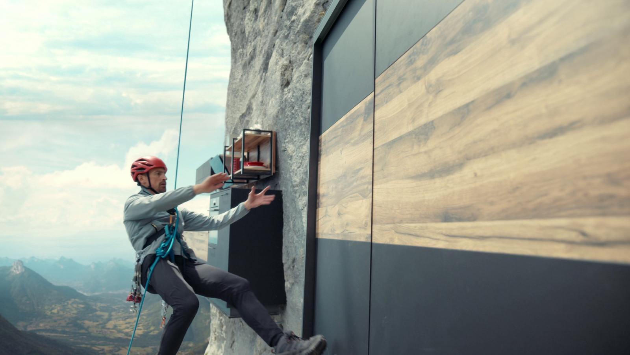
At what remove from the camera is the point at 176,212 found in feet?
7.48

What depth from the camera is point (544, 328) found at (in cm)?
64

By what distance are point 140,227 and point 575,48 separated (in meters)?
2.26

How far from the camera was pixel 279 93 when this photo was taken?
9.73ft

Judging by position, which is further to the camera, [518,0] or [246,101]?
[246,101]

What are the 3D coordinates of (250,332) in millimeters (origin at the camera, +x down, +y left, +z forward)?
(1502, 628, 3361)

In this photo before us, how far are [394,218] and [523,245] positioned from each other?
567 millimetres

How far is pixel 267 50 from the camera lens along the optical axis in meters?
3.51

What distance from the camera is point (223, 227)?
8.04 ft

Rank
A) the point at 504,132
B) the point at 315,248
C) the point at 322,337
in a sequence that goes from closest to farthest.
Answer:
the point at 504,132 < the point at 322,337 < the point at 315,248

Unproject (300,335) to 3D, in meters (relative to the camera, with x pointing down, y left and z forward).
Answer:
(1.02, 0.09, 2.25)

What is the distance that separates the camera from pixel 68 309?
2433cm

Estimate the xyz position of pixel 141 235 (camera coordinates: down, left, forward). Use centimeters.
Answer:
(36, 107, 215)

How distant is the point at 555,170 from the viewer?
0.63m

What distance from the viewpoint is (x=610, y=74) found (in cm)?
55

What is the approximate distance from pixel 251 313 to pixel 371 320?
0.87 metres

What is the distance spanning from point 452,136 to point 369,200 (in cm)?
59

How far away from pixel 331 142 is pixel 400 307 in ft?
3.58

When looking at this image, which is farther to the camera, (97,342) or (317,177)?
(97,342)

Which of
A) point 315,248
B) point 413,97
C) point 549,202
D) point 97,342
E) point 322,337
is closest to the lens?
point 549,202

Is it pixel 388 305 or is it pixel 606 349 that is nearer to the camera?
pixel 606 349

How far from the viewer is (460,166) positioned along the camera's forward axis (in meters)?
0.89

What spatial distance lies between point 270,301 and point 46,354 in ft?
71.5
